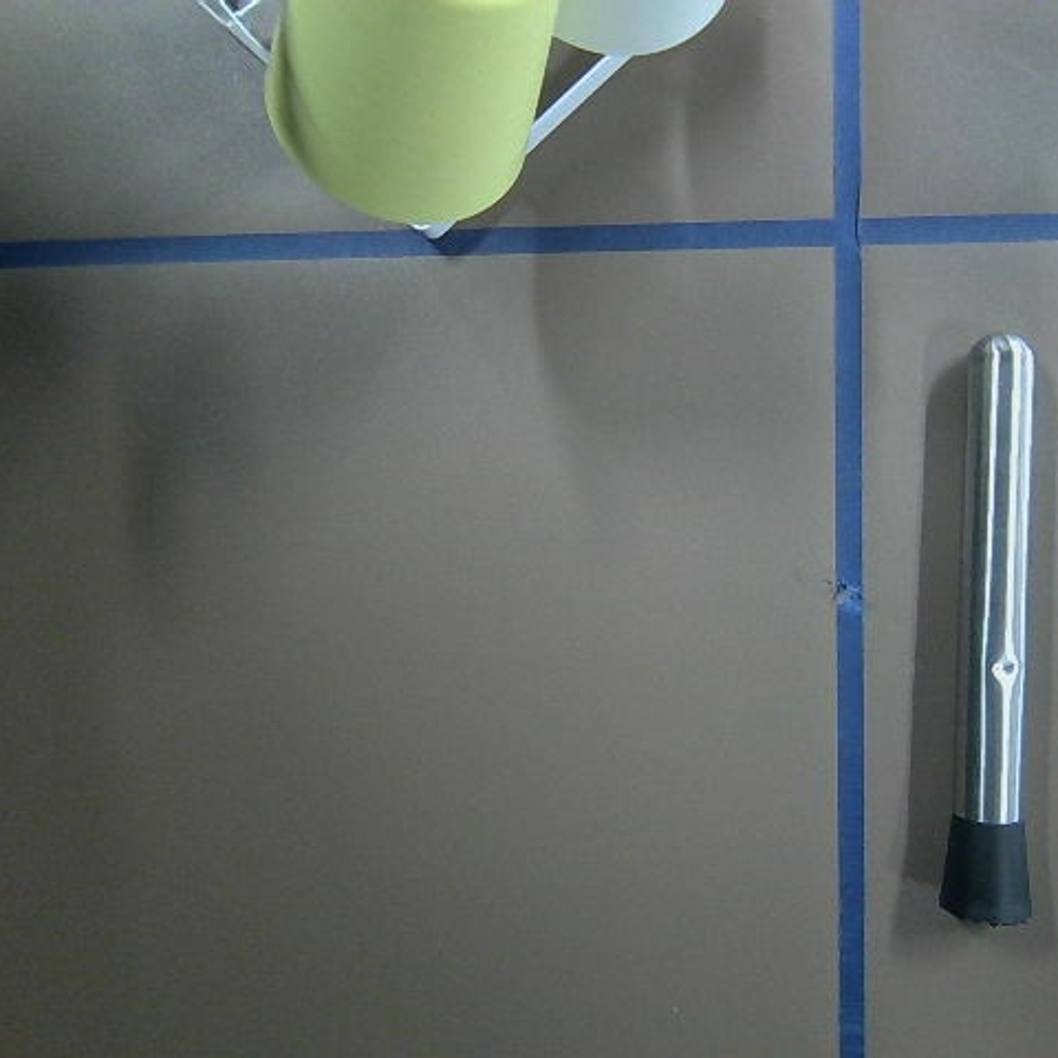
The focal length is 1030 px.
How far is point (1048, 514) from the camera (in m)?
0.38
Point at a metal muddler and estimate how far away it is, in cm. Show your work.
Pixel: (997, 620)
Opposite edges: (985, 924), (990, 338)
Apparent size = sqrt((990 - 985)^2 + (924 - 338)^2) = 586 px
True size: about 20.6 cm
Depth = focal length * true size / apparent size = 1030 * 20.6 / 586 = 36.2 cm
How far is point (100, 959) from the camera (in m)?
0.40
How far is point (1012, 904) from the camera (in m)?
0.36
